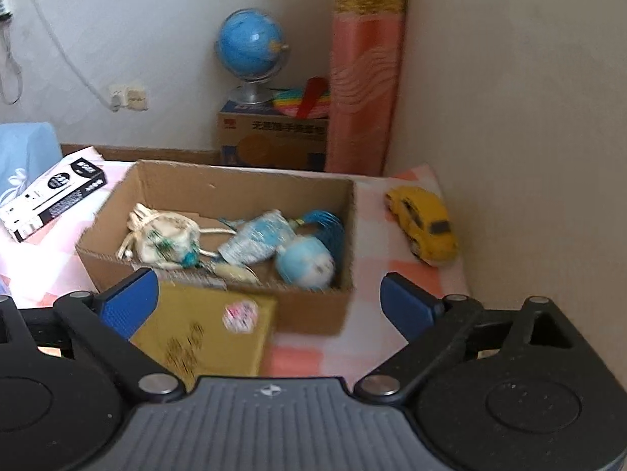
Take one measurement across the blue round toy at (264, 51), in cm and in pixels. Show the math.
True span ≈ 19.1 cm
Endpoints: (223, 64), (287, 45)
Span in pixels = sqrt((287 - 223)^2 + (64 - 45)^2) = 67 px
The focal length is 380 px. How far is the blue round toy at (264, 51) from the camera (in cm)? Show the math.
Depth = focal length * true span / span in pixels = 380 * 19.1 / 67 = 108.3 cm
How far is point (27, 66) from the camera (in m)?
1.301
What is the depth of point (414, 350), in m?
0.066
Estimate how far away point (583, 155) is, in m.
0.169
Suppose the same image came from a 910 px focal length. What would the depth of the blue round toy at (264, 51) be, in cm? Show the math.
Depth = focal length * true span / span in pixels = 910 * 19.1 / 67 = 259.4 cm
